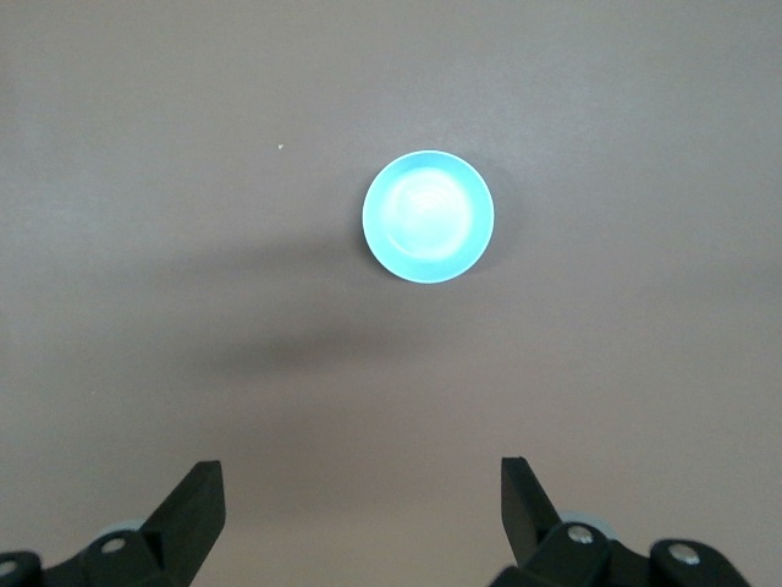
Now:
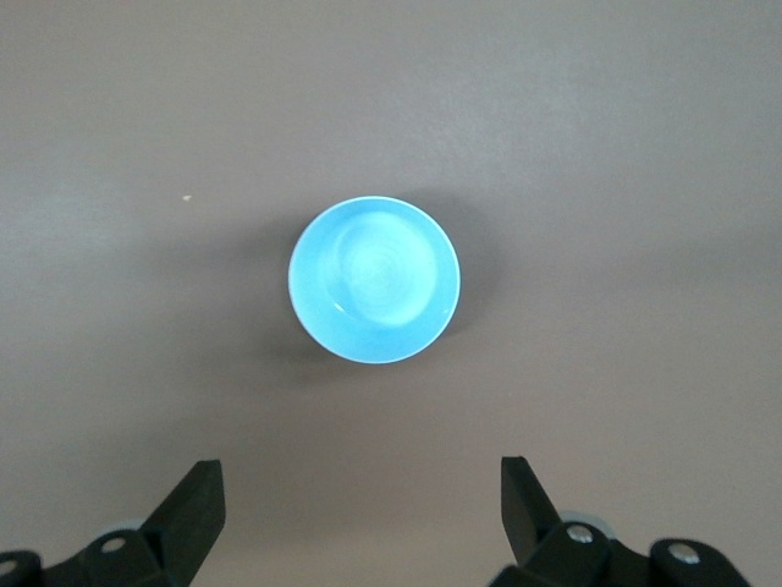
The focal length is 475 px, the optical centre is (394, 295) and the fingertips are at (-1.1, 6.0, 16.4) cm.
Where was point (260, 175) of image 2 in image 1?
[341, 133]
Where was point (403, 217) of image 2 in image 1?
[452, 171]
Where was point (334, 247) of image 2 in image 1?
[395, 194]
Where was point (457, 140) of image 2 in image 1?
[496, 116]
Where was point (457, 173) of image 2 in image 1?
[495, 142]
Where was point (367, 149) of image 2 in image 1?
[426, 118]
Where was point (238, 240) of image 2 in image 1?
[319, 183]
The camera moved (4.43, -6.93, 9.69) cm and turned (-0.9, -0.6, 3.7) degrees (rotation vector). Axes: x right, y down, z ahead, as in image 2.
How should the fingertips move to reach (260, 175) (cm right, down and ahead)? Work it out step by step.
Match in image 1: (341, 133)
Lens distortion: small
With the camera's turn undone = (341, 133) rotated by (0.9, 0.6, -3.7) degrees = (335, 128)
Parallax in x = 335 − 260 = 75 px
Pixels from centre = 335 − 394 = -59 px
Depth = (focal length × move right − pixels from centre × move ahead) / parallax = (475 × 4.43 − (-59) × 9.69) / 75 = (2104.25 − (-571.71)) / 75 = 2675.96 / 75 = 35.7 cm
Right of the camera = (x − centre x) × depth / focal length = (260 − 394) × 35.7 / 475 = -10.1 cm
Down from the camera = (y − centre y) × depth / focal length = (175 − 295) × 35.7 / 475 = -9.0 cm
Offset = (right, down, depth) − fingertips = (-10.1, -9.0, 35.7) − (-1.1, 6.0, 16.4) = (-9.0, -15.0, 19.3) cm
Would closing now pinch that exact spot? no
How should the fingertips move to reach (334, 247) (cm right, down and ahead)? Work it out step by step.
Match in image 1: (395, 194)
Lens distortion: small
With the camera's turn undone = (395, 194) rotated by (0.9, 0.6, -3.7) degrees = (393, 186)
Parallax in y = 186 − 247 = -61 px
Pixels from centre = 186 − 295 = -109 px
Depth = (focal length × move down − pixels from centre × move ahead) / parallax = (475 × (-6.93) − (-109) × 9.69) / (-61) = (-3291.75 − (-1056.21)) / (-61) = -2235.54 / (-61) = 36.6 cm
Right of the camera = (x − centre x) × depth / focal length = (334 − 394) × 36.6 / 475 = -4.6 cm
Down from the camera = (y − centre y) × depth / focal length = (247 − 295) × 36.6 / 475 = -3.7 cm
Offset = (right, down, depth) − fingertips = (-4.6, -3.7, 36.6) − (-1.1, 6.0, 16.4) = (-3.5, -9.7, 20.2) cm
Would closing now pinch that exact spot? no
